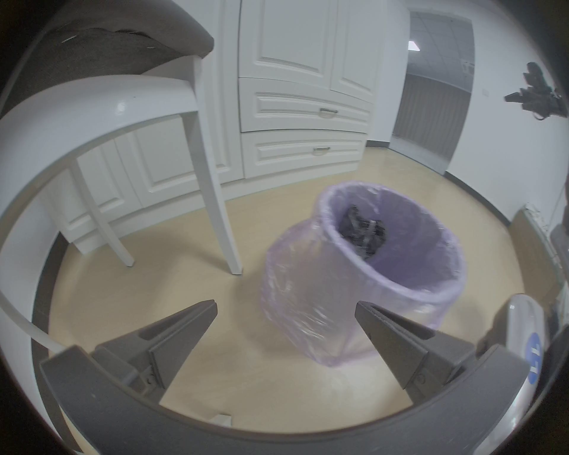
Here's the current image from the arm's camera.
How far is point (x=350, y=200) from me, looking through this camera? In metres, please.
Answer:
From where the picture was taken, point (x=350, y=200) is about 0.258 metres away.
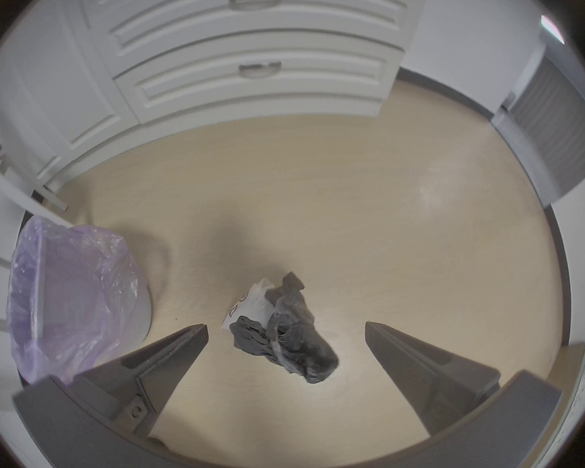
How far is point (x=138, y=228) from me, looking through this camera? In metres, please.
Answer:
From where the picture was taken, point (x=138, y=228) is about 0.332 metres away.
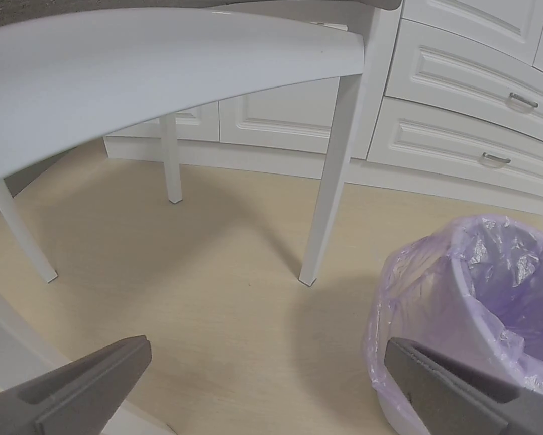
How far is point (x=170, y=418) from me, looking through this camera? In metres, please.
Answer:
From where the picture was taken, point (x=170, y=418) is about 0.270 metres away.
